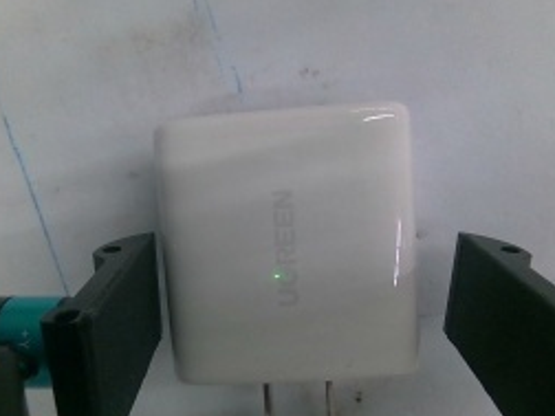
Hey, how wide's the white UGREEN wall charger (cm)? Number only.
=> 4.4
